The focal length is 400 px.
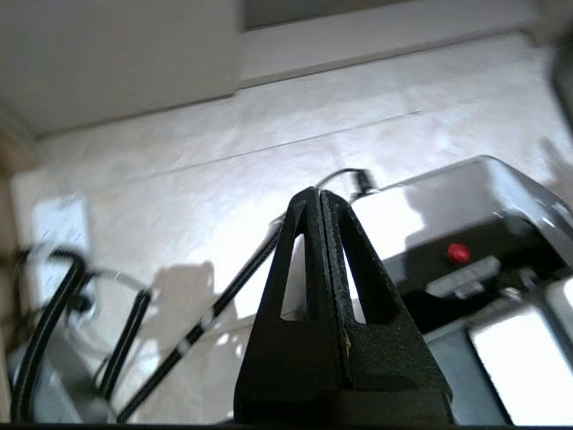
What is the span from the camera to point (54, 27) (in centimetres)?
54.1

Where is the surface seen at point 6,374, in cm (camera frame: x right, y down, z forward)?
(-42.4, 24.0, 59.3)

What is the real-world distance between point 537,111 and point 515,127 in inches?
2.98

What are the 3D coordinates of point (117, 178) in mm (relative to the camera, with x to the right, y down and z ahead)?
(-332, -71, 782)

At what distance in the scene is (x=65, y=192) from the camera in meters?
0.76

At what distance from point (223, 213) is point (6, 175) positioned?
40.8 centimetres

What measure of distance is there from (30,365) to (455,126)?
919 millimetres

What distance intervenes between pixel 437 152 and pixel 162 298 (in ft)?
2.12

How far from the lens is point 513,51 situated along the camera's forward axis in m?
0.96

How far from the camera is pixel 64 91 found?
0.68m

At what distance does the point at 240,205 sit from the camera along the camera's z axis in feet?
2.63

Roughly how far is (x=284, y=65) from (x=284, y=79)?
0.03 meters

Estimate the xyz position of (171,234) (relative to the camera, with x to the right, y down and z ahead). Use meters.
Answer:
(-0.223, 0.038, 0.773)

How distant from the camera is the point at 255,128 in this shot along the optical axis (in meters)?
0.84

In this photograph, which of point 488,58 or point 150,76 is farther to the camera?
point 488,58

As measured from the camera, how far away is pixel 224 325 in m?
0.73

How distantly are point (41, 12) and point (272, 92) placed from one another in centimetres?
45.1

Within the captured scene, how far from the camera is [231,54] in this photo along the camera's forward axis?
0.70m

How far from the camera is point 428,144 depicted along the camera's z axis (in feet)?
2.89
